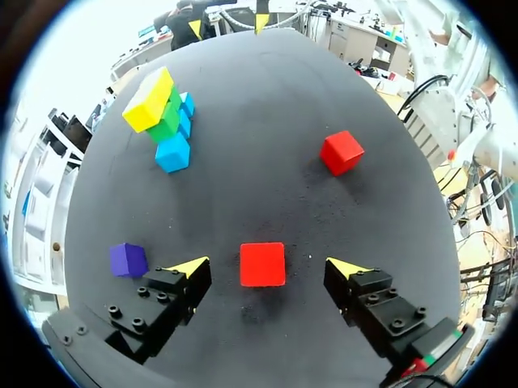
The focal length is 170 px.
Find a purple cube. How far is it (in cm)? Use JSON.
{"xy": [128, 259], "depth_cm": 11.2}
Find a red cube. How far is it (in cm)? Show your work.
Position in the image: (263, 263)
Endpoints: (239, 265), (285, 265)
Span in pixels = 285 − 239 = 46 px
True span ≈ 3.0 cm
Distance = focal length × true span / span in pixels = 170 × 3.0 / 46 = 11.1 cm
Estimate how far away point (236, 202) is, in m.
0.158
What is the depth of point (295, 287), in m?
0.126
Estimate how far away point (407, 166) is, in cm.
16.6
